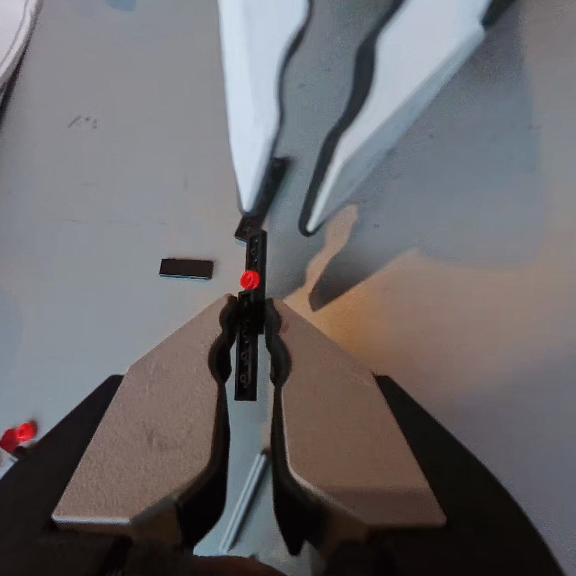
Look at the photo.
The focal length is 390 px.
How far does the thin black beam at <249, 346> sit from the red stud at <249, 280>?
1. 2.5 centimetres 2. 5.4 centimetres
=> 1. 2.5 centimetres
What's the camera depth reading for the red stud at <249, 280>?
1. 14.5 centimetres 2. 24.4 centimetres
=> 1. 14.5 centimetres
Order the thin black beam at <249, 346> and pixel <152, 105> by distance to the camera: which is closest?
1. pixel <152, 105> 2. the thin black beam at <249, 346>
=> 2. the thin black beam at <249, 346>
What's the depth to pixel <324, 177>?
1. 25.9 centimetres 2. 5.4 centimetres 3. 56.7 centimetres 4. 11.8 centimetres
=> 4. 11.8 centimetres
At what distance from the camera does pixel <91, 123> appear?
1. 20.9 centimetres 2. 35.2 centimetres
=> 1. 20.9 centimetres
Please tell me the depth of pixel <35, 233> as seen from the camera.
1. 29.4 centimetres 2. 19.2 centimetres 3. 45.1 centimetres
=> 2. 19.2 centimetres
Measure the straight-line distance from pixel <152, 105> to pixel <91, 123>.
1. 1.5 centimetres 2. 1.0 centimetres 3. 2.3 centimetres 4. 3.4 centimetres
=> 4. 3.4 centimetres
Pixel <253, 97> nearer to the lens than pixel <206, 561>?
1. No 2. Yes
=> 2. Yes
